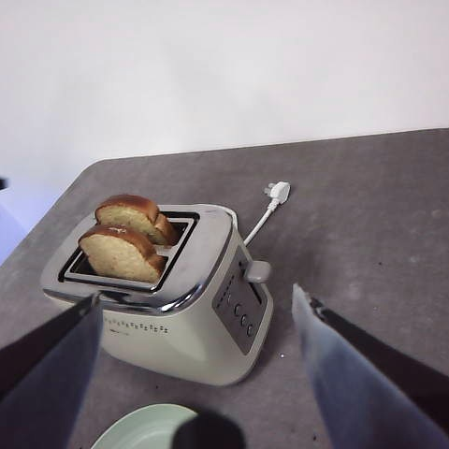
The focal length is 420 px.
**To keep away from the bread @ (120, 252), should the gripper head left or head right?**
right

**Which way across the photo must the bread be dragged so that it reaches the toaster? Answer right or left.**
right

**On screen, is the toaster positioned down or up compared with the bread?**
down

